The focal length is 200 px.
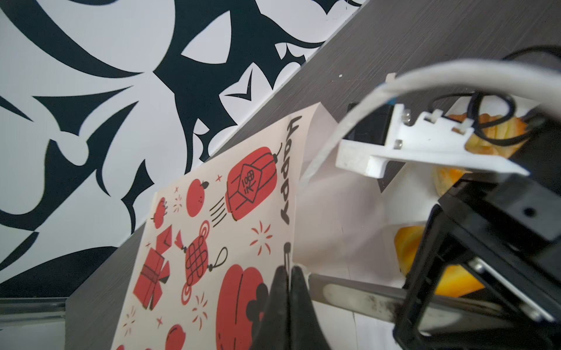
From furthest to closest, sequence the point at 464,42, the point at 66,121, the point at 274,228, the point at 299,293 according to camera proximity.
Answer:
the point at 464,42, the point at 66,121, the point at 274,228, the point at 299,293

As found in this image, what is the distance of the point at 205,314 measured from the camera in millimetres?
128

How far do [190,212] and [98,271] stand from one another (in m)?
0.40

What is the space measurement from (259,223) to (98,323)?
0.45m

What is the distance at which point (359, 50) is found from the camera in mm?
436

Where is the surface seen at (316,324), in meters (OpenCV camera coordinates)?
(0.009, 0.048, 0.063)

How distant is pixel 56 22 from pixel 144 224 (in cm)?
34.6

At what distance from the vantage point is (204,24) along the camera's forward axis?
350mm

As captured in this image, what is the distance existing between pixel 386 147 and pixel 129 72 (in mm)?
400

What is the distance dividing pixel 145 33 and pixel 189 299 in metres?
0.36

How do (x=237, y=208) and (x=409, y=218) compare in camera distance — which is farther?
(x=409, y=218)

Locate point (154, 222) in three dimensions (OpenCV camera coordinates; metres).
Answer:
(-0.153, 0.059, 0.225)

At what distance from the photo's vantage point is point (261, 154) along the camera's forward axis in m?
0.15

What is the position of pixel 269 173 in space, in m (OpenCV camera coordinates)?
(-0.012, 0.004, 0.138)

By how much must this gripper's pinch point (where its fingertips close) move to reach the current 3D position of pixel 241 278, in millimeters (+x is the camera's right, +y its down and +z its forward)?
(-27, 12, 25)

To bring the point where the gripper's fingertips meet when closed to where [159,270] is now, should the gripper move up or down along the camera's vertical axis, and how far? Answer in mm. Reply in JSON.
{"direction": "down", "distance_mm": 42}

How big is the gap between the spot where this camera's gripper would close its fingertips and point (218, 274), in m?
0.06

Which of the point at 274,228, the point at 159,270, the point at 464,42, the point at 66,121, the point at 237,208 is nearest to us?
the point at 274,228

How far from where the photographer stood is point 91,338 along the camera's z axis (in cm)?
34.0

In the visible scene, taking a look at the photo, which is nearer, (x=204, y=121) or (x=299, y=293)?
(x=299, y=293)

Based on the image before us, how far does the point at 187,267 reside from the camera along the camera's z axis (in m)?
0.16

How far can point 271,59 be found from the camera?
1.515 ft

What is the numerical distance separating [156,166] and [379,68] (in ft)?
1.64

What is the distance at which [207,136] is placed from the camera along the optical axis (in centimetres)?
45.5

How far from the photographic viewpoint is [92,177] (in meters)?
0.36

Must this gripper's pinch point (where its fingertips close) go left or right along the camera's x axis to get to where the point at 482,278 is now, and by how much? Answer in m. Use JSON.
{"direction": "right", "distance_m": 0.088}

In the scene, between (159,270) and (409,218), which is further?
(409,218)
